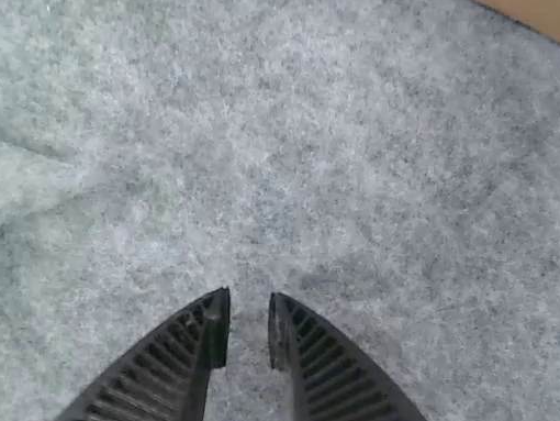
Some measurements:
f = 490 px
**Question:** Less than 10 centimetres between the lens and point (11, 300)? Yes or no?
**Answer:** no

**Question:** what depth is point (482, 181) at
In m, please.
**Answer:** 0.185

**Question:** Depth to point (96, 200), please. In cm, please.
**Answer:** 16.9

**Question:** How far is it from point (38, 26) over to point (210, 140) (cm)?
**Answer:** 7.0

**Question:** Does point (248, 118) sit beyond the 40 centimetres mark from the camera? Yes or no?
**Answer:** no

